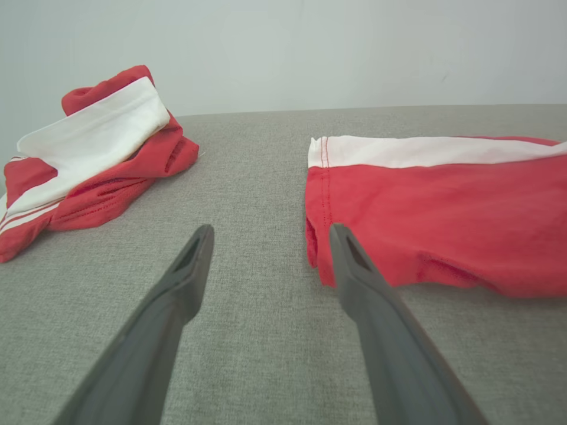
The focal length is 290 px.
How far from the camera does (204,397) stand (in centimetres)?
14.5

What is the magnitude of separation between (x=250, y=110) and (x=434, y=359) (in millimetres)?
646

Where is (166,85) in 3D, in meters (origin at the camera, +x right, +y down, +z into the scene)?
(-0.255, -0.280, 0.626)

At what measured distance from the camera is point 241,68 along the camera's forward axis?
0.598m

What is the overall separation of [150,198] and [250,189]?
0.096 meters

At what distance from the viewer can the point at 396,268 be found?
0.160 meters

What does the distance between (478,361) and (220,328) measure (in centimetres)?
14.3

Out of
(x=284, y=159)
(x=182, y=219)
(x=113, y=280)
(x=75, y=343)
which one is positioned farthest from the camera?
(x=284, y=159)

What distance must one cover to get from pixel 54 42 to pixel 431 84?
790 mm

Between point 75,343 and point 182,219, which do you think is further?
point 182,219

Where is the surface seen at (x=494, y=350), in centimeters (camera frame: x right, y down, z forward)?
(11.3, 7.4, 15.2)

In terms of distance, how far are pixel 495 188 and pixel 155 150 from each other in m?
0.283

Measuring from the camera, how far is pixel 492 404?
13.5 cm

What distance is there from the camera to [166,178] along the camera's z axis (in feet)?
0.964

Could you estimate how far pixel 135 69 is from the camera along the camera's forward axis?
25.5 centimetres

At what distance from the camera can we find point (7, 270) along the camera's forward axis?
216mm

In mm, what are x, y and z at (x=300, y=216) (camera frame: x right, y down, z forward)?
(14, 3, 233)

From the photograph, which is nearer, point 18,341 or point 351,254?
point 351,254

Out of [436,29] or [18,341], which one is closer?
[18,341]

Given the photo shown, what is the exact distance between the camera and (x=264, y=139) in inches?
13.73

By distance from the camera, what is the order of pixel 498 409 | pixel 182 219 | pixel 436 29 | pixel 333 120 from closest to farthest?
pixel 498 409, pixel 182 219, pixel 333 120, pixel 436 29

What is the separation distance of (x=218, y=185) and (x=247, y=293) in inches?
4.94

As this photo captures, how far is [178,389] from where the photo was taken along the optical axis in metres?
0.147
